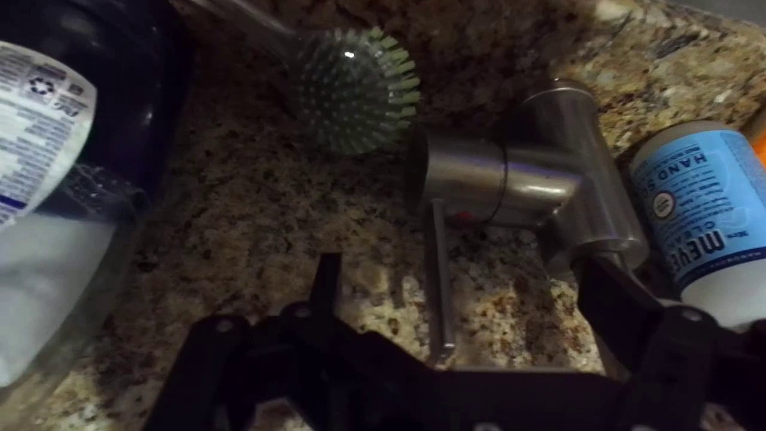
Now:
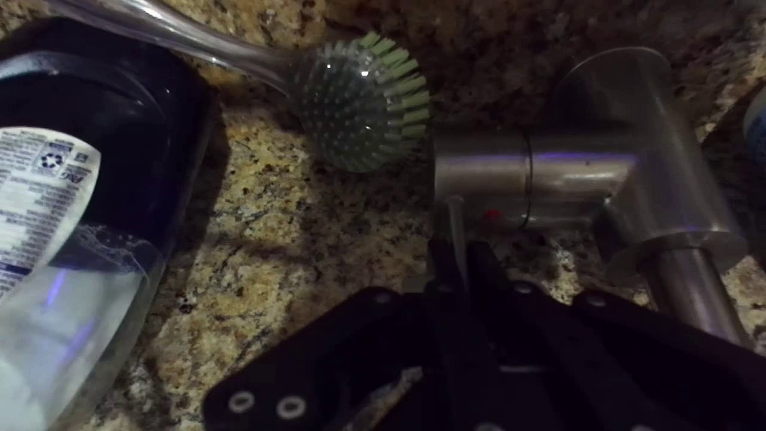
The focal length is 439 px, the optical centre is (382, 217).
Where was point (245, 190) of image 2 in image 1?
[208, 153]
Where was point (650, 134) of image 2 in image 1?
[588, 161]
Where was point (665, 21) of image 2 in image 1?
[602, 74]
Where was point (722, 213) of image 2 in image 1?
[635, 227]
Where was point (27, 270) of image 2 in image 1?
[22, 204]
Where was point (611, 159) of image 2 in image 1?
[564, 176]
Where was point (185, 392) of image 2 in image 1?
[150, 352]
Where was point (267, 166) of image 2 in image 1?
[231, 132]
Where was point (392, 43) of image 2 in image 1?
[395, 42]
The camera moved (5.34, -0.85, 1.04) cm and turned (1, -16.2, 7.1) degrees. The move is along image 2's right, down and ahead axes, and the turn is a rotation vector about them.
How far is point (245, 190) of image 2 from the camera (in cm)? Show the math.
In image 1: (208, 153)
Lens distortion: small
With the camera's turn undone = (208, 153) rotated by (-1, 16.2, -7.1) degrees = (335, 178)
Parallax in x = 335 − 245 = 90 px
Pixels from centre = 335 − 382 = -47 px
Depth = (focal length × move right − pixels from centre × move ahead) ÷ parallax = (439 × 5.34 − (-47) × 1.04) ÷ 90 = (2344.26 − (-48.88)) ÷ 90 = 2393.14 ÷ 90 = 26.6 cm
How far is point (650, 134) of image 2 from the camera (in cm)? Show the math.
In image 1: (588, 161)
Lens distortion: small
With the camera's turn undone = (588, 161) rotated by (-1, 16.2, -7.1) degrees = (756, 120)
Parallax in x = 756 − 650 = 106 px
Pixels from centre = 756 − 382 = 374 px
Depth = (focal length × move right − pixels from centre × move ahead) ÷ parallax = (439 × 5.34 − 374 × 1.04) ÷ 106 = (2344.26 − 388.96) ÷ 106 = 1955.3 ÷ 106 = 18.4 cm
